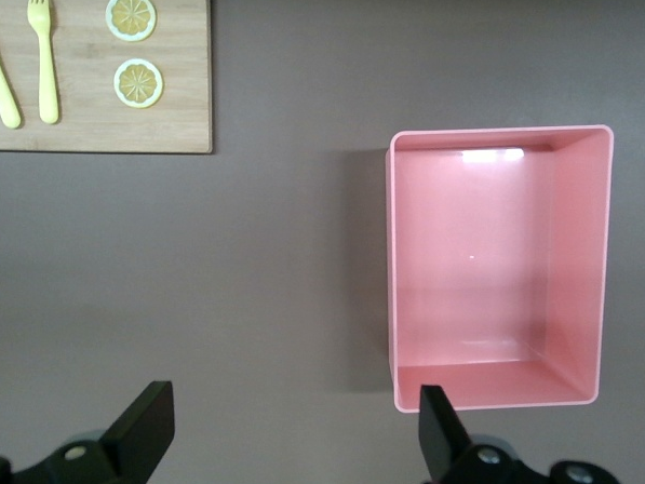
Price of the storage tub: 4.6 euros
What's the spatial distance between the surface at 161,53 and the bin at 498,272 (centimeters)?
About 51.8 cm.
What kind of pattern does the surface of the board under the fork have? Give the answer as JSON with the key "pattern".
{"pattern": "wood grain"}
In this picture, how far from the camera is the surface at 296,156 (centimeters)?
About 54.3 cm.
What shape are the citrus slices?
Round, like flat discs
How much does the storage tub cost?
The storage tub costs 4.6 euros.
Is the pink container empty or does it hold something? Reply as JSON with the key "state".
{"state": "empty"}
